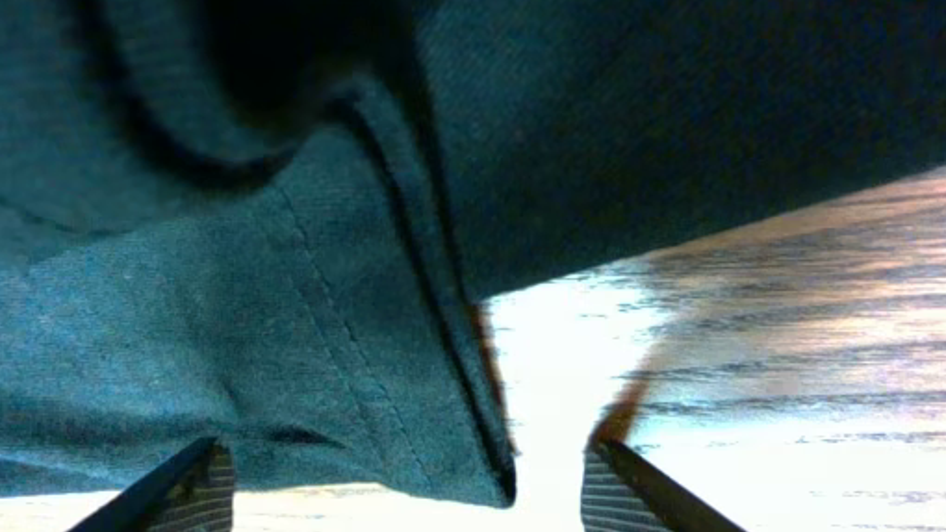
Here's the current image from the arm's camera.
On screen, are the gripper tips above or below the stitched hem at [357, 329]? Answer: below
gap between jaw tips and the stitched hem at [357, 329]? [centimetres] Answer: 2.5 centimetres
